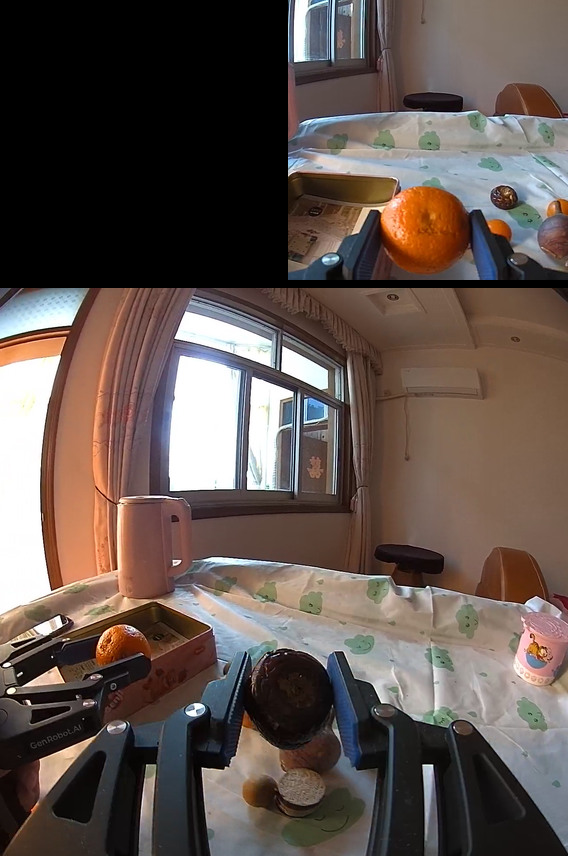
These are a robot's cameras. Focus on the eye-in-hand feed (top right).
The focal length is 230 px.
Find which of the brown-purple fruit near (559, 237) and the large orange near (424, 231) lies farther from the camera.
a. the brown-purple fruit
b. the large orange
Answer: a. the brown-purple fruit
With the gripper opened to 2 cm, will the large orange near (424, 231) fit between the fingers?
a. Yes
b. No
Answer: b. No
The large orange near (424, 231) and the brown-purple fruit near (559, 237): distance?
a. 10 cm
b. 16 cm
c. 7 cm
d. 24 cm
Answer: b. 16 cm
